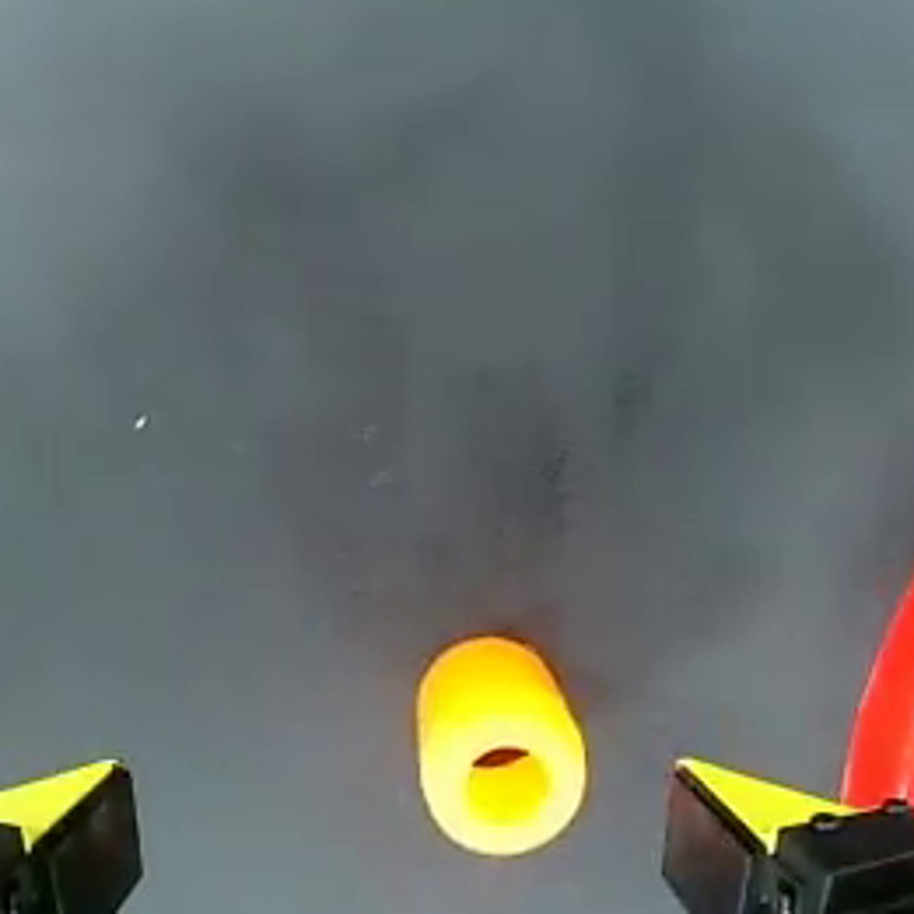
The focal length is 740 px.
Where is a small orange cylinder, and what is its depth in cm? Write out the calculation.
Pixel: (506, 740)
Edge pixels: (418, 747), (583, 747)
Apparent size = 583 - 418 = 165 px
True size: about 2.6 cm
Distance = focal length * true size / apparent size = 740 * 2.6 / 165 = 11.7 cm
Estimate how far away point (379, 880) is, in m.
0.17
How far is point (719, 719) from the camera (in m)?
0.16
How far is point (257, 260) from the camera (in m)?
0.17
